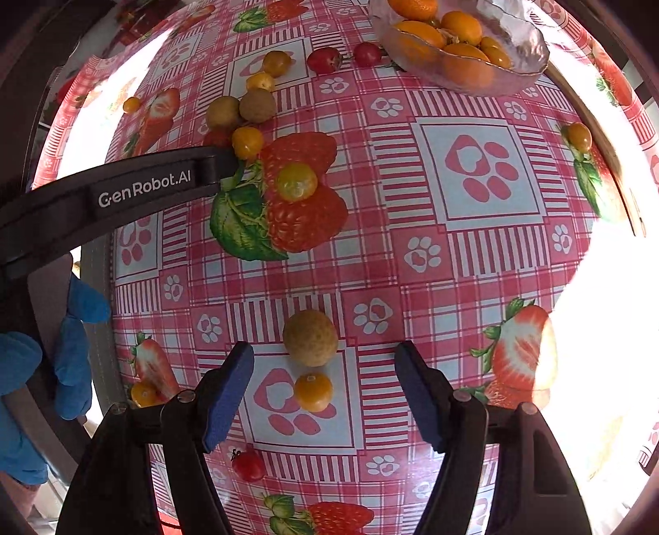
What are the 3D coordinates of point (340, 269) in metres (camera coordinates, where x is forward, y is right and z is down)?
(0.130, 0.009, -0.006)

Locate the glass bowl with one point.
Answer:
[531, 61]

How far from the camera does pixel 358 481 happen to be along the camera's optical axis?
123mm

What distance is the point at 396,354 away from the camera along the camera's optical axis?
4.68 inches

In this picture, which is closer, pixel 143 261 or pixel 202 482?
pixel 202 482

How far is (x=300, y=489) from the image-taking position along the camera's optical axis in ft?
0.43

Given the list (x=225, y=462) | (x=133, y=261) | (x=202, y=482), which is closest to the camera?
(x=202, y=482)

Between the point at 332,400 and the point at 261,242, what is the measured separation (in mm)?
96

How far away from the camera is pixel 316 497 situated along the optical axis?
12.8cm

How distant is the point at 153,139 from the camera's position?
0.548 feet

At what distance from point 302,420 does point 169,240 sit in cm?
14.8

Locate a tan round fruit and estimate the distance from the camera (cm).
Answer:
(311, 337), 11.1 cm

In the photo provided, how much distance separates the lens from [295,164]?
12.2 cm

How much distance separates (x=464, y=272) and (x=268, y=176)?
122 mm

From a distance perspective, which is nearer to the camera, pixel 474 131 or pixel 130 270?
pixel 474 131

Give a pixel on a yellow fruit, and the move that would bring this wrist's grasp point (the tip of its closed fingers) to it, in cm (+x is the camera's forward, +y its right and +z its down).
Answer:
(314, 391), offset (-1.3, -0.6, 1.8)

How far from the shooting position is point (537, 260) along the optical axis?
106mm

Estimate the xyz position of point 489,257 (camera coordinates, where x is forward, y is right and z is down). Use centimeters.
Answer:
(11.3, 8.8, -1.2)

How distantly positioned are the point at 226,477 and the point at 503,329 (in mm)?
216

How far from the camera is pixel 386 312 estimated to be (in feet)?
0.41
